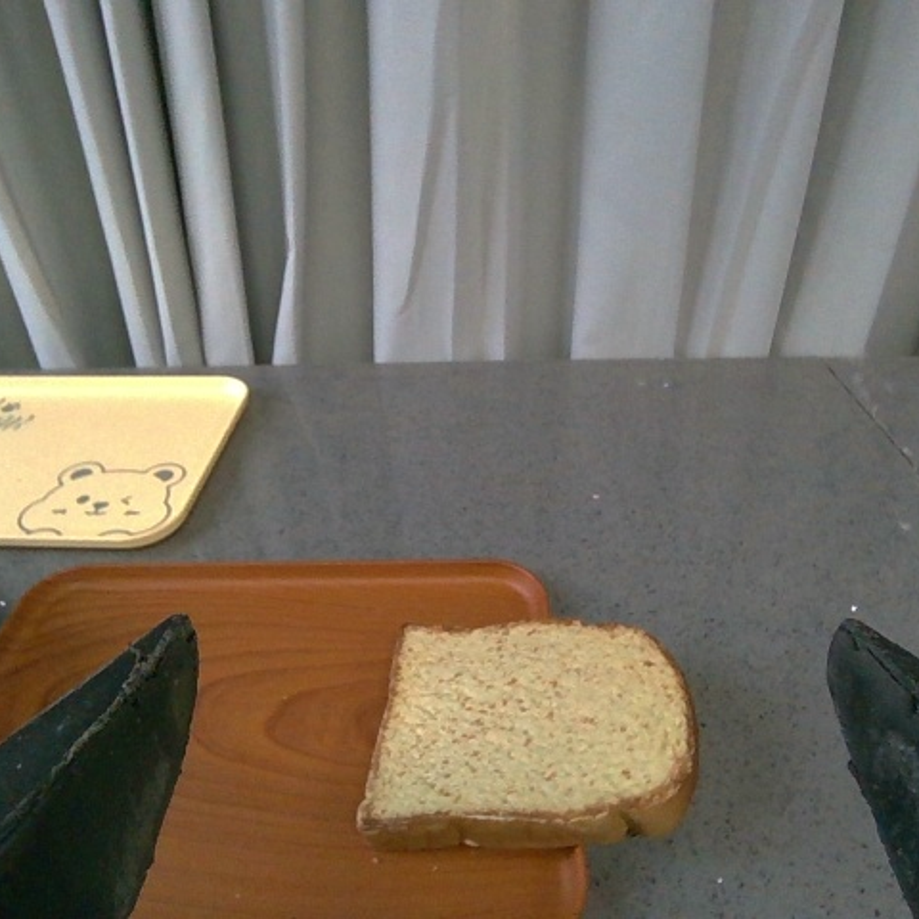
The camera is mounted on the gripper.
Prompt: How far left/right, up/down and in/out from the fingertips is the plate located at (261, 841)?
[a] 90 mm to the left; 235 mm down; 127 mm forward
[b] 90 mm to the right; 235 mm down; 127 mm forward
[c] 90 mm to the left; 235 mm up; 127 mm forward
[d] 90 mm to the right; 235 mm up; 127 mm forward
Response: [a] 90 mm to the left; 235 mm down; 127 mm forward

